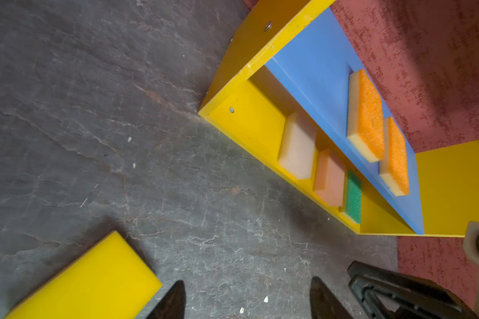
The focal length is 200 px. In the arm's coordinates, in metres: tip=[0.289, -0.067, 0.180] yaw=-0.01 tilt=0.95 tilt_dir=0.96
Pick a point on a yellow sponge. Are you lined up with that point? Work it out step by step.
Yellow sponge: at (77, 313)
Where the gripper would land, going straight down: (149, 258)
Gap right in the image ≈ -0.057 m
Gap up in the image ≈ -0.034 m
Image right, in the arm's axes = (cos(yaw), sin(yaw)) = (cos(-0.01), sin(-0.01)) = (1.000, -0.010)
Image up, in the arm's axes = (-sin(yaw), cos(yaw)) = (0.010, 1.000)
Move = gap right × image right + gap up × image up = -0.057 × (1.000, -0.010) + (-0.034) × (0.010, 1.000) = (-0.057, -0.033) m
Target = tip + move = (0.289, -0.067) + (-0.057, -0.033) = (0.232, -0.100) m
Distance to move = √((-0.057)² + (-0.033)²) = 0.066 m
Lined up (within 0.02 m)? 0.066 ≥ 0.02, so no
